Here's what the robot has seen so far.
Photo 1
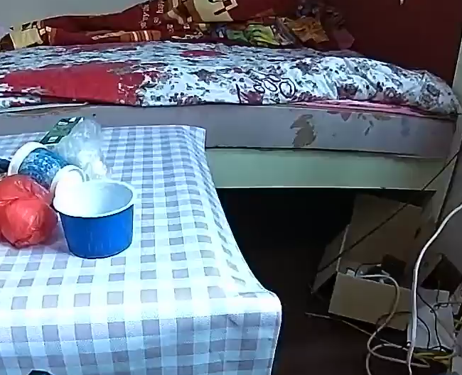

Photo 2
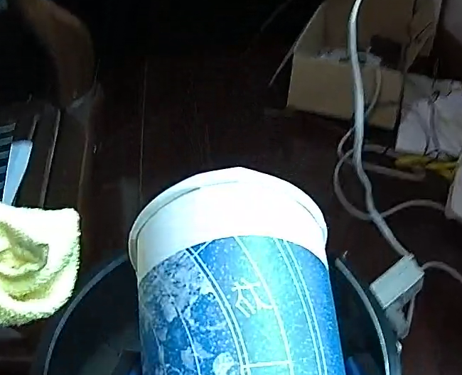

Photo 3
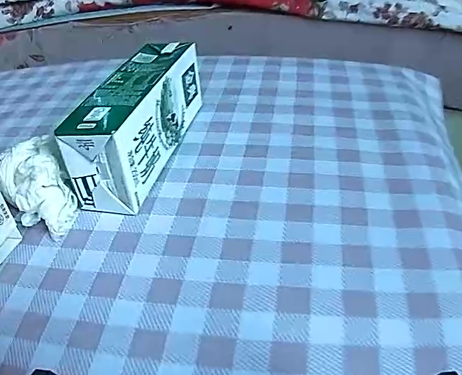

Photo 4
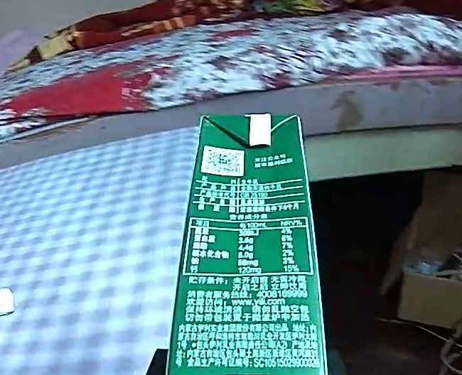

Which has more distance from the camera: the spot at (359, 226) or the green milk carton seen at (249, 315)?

the spot at (359, 226)

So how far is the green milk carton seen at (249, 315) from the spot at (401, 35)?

2.7 ft

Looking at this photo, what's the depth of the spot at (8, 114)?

2.6 ft

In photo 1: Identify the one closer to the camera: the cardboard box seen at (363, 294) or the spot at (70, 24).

the cardboard box seen at (363, 294)

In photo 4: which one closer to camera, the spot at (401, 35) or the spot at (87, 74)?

the spot at (401, 35)

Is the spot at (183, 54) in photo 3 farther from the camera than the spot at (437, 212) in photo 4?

no

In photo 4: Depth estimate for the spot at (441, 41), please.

2.5 ft

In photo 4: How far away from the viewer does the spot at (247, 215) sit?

0.4 ft

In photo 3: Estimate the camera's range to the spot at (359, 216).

0.7 ft

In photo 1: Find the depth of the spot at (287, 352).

2.9 ft

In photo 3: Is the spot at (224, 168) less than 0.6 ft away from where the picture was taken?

no

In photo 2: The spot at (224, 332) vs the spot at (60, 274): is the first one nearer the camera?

yes

